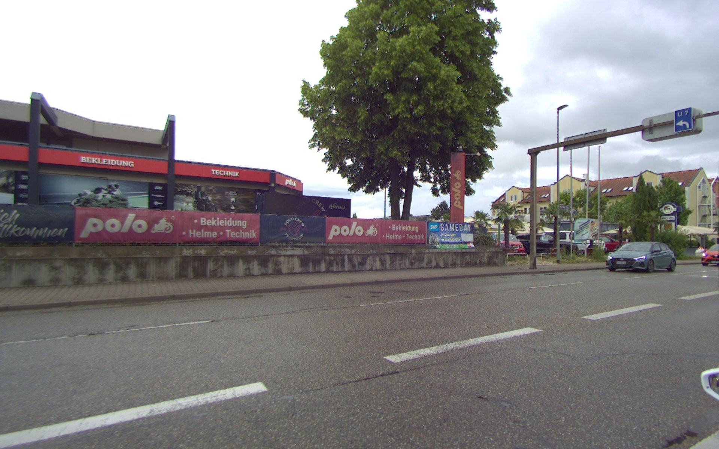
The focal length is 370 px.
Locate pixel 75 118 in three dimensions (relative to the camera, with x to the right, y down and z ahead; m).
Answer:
(-21.97, -7.97, 28.19)

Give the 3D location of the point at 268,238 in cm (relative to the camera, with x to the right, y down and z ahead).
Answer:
(-321, 38, 1265)

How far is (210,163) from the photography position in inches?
1060

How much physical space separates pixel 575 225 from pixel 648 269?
7.20 m

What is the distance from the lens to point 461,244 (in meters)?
17.6

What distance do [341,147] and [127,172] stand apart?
607 inches

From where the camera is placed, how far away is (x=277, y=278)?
1146 cm

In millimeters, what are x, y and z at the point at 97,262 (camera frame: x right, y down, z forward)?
(-7196, 929, 10028)

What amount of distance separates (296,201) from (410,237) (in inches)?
399

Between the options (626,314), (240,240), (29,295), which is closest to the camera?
(626,314)

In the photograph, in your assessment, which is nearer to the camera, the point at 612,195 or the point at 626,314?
the point at 626,314

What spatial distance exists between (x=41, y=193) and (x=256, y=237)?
1877cm

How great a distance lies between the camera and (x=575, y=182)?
2983 inches

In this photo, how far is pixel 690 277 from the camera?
44.0 feet

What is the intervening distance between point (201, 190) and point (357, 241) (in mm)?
16847

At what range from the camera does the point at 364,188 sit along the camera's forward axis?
25.8 meters

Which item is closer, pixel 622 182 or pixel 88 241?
pixel 88 241

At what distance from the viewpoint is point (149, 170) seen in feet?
81.8

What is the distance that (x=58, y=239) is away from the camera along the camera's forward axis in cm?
979

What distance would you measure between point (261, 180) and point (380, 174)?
990 centimetres

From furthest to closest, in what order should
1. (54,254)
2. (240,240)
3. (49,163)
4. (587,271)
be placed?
(49,163) > (587,271) > (240,240) > (54,254)

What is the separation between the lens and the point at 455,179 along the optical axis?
19226 mm

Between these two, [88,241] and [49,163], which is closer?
[88,241]
